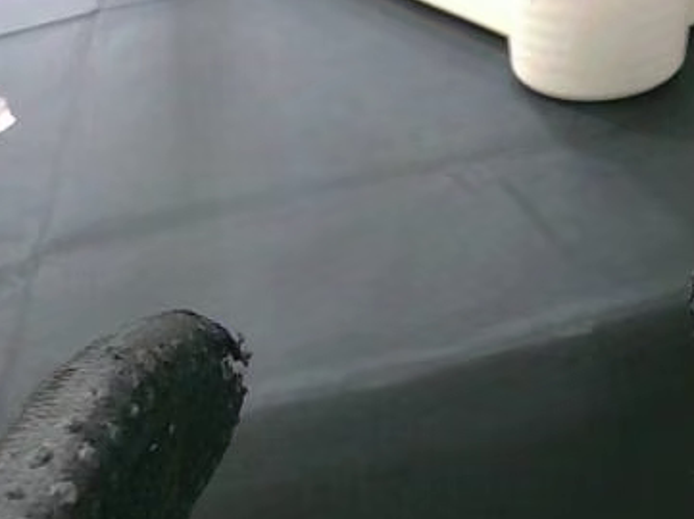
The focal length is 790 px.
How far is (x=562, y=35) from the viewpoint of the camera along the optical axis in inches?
8.64

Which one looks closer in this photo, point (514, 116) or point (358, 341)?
point (358, 341)

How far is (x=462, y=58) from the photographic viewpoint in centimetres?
26.6

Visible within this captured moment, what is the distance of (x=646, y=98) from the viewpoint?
0.220m

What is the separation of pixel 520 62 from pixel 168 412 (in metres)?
0.187

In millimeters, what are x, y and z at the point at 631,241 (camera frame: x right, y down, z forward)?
(66, -5, 175)

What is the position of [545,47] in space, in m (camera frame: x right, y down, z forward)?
(0.058, -0.062, 0.224)

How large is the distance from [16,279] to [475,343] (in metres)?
0.125

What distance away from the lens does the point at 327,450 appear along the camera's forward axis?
0.522ft

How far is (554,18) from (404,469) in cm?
13.5

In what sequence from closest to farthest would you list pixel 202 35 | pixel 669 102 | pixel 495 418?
pixel 495 418 → pixel 669 102 → pixel 202 35

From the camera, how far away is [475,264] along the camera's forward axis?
0.179 meters

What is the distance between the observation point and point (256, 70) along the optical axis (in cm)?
28.9

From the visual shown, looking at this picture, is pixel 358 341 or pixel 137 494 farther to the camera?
pixel 358 341

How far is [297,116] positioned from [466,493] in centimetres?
13.9

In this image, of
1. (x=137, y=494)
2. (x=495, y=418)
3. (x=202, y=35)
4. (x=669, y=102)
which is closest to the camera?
(x=137, y=494)

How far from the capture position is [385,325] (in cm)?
17.0

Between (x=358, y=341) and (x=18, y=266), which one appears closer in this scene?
(x=358, y=341)

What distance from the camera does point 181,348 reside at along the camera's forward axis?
0.088 metres

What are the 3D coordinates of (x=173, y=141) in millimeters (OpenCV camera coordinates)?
(-54, -38, 256)

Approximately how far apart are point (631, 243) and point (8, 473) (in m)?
0.145

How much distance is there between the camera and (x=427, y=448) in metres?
0.158

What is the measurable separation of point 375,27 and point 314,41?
0.024 m
